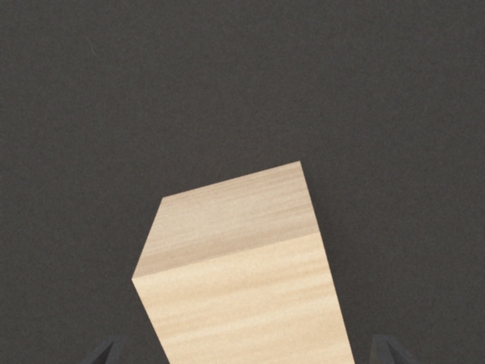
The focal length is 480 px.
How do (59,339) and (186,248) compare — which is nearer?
(186,248)

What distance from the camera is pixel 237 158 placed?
5.40 inches

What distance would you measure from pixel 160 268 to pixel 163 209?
0.031 metres

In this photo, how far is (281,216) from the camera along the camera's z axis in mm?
110

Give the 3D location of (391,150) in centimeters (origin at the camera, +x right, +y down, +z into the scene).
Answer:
(4.2, -0.9, 13.6)

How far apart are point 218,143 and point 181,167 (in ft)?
0.043

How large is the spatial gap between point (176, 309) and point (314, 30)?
76 millimetres

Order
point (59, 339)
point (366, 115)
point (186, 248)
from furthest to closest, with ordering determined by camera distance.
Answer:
point (59, 339), point (366, 115), point (186, 248)

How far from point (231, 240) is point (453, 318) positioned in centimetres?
9.4

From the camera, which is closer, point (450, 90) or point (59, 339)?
point (450, 90)

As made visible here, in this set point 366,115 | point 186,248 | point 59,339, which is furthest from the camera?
point 59,339

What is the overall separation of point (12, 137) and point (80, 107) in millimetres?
22

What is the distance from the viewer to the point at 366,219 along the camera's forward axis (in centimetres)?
14.4

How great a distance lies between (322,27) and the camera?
12.3 centimetres

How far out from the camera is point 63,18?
123 mm

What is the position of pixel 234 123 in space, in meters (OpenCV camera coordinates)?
(-0.002, -0.016, 0.133)

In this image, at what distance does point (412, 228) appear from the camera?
0.146 m

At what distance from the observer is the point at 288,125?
133 millimetres

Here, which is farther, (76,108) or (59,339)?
(59,339)

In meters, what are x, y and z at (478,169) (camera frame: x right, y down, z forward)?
(0.067, -0.004, 0.138)

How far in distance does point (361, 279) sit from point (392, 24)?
0.253 ft

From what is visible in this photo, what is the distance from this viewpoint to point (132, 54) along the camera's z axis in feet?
0.414

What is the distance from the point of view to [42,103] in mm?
132
